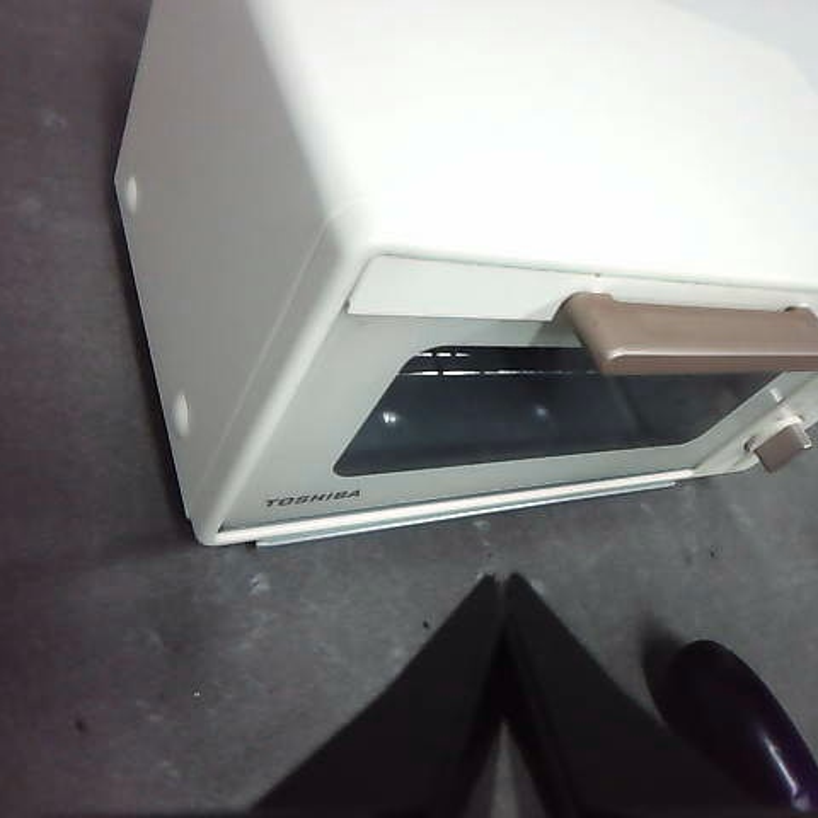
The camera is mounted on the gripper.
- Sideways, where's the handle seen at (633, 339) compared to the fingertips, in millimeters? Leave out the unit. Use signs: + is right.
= 40
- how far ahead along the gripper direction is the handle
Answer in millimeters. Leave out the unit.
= 135
